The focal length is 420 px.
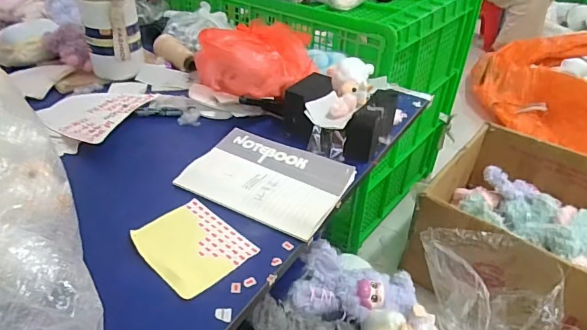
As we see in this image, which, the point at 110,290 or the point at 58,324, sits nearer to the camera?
the point at 58,324

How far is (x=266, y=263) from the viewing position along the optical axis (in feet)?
1.507

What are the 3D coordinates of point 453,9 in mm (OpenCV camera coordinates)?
(396, -385, 1046)

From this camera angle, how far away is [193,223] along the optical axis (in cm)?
50.1

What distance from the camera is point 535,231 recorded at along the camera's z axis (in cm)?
103.6

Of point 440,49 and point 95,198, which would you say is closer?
point 95,198

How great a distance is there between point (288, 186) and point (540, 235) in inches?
30.42

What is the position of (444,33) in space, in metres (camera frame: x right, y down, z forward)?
(0.380, -0.331, 1.060)

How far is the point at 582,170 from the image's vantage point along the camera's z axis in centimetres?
116.7

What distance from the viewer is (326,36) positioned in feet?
2.983

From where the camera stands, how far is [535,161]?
1.232 m

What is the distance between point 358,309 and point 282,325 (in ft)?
0.447

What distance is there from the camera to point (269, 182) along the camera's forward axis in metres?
0.555

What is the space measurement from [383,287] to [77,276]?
1.697ft

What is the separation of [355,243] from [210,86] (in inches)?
23.93

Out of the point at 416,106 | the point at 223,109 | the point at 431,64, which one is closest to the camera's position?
the point at 223,109

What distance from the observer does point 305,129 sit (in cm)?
64.2

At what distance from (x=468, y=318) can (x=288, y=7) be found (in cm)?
71.0

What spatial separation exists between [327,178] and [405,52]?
1.551ft

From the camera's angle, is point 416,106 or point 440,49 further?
point 440,49

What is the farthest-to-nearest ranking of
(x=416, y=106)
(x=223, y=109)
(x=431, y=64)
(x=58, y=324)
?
(x=431, y=64)
(x=416, y=106)
(x=223, y=109)
(x=58, y=324)

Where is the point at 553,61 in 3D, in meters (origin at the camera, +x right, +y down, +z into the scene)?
(1.280, -0.510, 2.079)

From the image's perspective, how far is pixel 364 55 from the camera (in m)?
0.869
